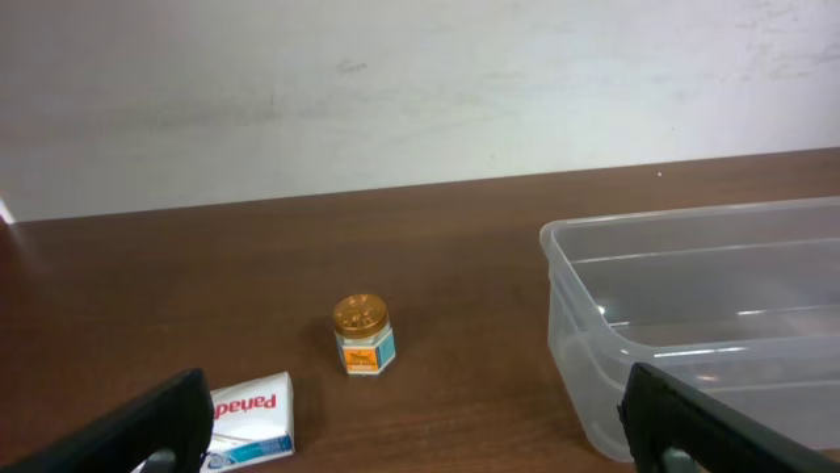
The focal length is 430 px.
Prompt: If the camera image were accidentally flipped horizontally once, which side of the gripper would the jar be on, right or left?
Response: Right

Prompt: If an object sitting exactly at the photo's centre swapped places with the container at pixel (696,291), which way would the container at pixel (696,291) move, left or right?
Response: Left

